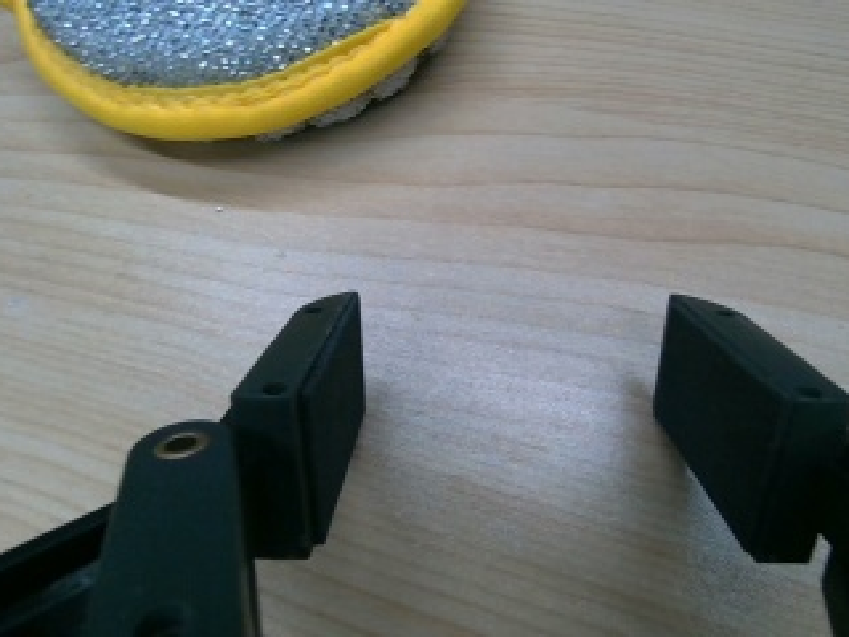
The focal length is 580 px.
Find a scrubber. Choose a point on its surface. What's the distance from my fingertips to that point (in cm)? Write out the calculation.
Where the fingertips would meet: at (508, 351), depth ≈ 11.2 cm
Scrubber: at (181, 70), depth ≈ 12.0 cm
Forward = object depth - fingertip depth = 12.0 - 11.2 = 0.8 cm
Right of the fingertips ≈ -6.8 cm
Down from the fingertips ≈ -5.8 cm
Total distance = √(forward² + right² + down²) = √(0.8² + (-6.8)² + (-5.8)²) = 9.0 cm
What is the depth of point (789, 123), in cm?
14.5
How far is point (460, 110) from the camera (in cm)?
14.7
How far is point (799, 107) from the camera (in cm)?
14.8
